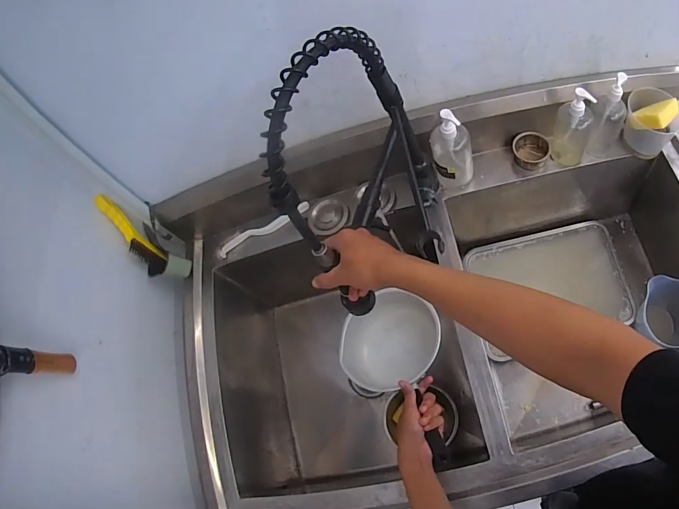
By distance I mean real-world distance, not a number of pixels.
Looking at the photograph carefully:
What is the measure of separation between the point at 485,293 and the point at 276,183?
233 mm

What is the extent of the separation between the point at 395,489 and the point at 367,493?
0.052 m

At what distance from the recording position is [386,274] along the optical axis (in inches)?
18.19

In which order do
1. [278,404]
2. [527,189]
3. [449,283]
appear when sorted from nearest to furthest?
[449,283], [527,189], [278,404]

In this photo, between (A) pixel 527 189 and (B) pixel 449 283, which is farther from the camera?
(A) pixel 527 189

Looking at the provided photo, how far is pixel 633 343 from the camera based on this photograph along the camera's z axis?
24.4 centimetres

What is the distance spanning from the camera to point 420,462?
1.867 feet

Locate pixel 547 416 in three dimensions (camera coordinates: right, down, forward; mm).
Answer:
(470, 387, 828)

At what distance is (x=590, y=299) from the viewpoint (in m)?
0.836

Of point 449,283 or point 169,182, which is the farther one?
point 169,182

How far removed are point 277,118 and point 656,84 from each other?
0.750 m

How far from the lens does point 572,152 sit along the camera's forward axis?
2.399ft

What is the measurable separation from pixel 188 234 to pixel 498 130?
2.486ft

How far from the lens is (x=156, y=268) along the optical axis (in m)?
0.915

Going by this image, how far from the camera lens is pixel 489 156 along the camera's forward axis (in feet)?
2.641

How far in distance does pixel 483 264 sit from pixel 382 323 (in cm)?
33.4

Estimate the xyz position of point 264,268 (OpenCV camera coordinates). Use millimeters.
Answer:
(-199, 34, 1080)

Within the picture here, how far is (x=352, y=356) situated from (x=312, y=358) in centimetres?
49.6

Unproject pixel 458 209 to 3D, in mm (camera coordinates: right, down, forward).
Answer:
(250, -97, 849)

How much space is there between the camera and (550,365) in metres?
0.306

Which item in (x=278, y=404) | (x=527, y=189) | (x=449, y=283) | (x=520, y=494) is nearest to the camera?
(x=449, y=283)

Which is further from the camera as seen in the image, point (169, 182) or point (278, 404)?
point (278, 404)

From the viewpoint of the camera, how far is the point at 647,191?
2.578 feet
